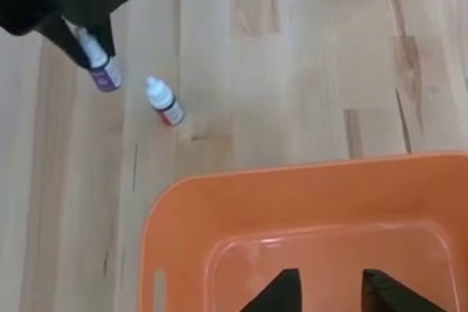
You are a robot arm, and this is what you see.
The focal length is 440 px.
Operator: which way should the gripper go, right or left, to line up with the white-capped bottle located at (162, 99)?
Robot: left
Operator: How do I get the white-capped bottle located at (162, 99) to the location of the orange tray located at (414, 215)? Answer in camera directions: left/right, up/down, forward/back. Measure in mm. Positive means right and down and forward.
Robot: (180, 86, -20)
